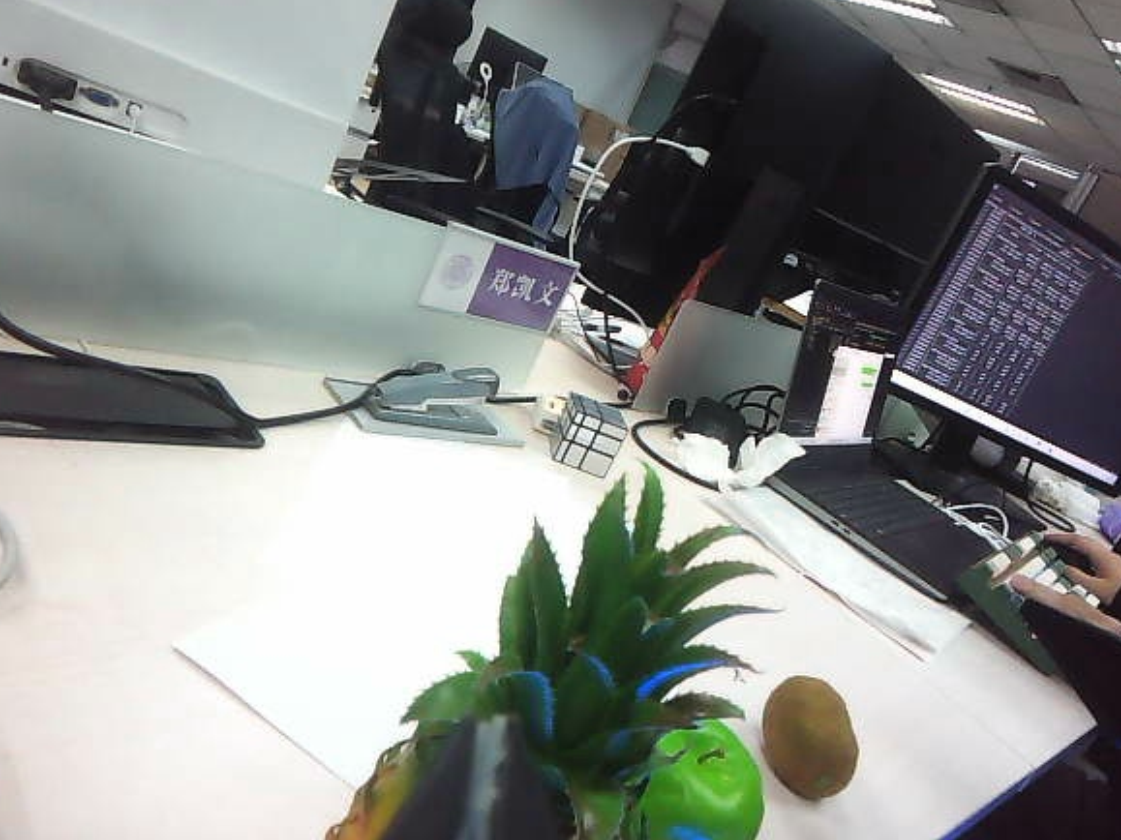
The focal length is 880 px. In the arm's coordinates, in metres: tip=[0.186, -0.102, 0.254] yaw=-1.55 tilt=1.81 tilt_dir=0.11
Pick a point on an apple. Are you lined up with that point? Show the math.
Apple: pixel (703, 786)
Where the gripper would land if it went straight down: below the image
Error right in the image ≈ 0.140 m
Error up in the image ≈ 0.261 m
Image right, in the arm's axes = (cos(yaw), sin(yaw)) = (cos(-1.55), sin(-1.55)) = (0.021, -1.000)
Image up, in the arm's axes = (-sin(yaw), cos(yaw)) = (1.000, 0.021)
Move = error right × image right + error up × image up = 0.140 × (0.021, -1.000) + 0.261 × (1.000, 0.021) = (0.264, -0.135) m
Target = tip + move = (0.186, -0.102) + (0.264, -0.135) = (0.450, -0.237) m
Length of the move = √(0.264² + (-0.135)²) = 0.297 m
Lined up (within 0.02 m)? 0.297 ≥ 0.02, so no
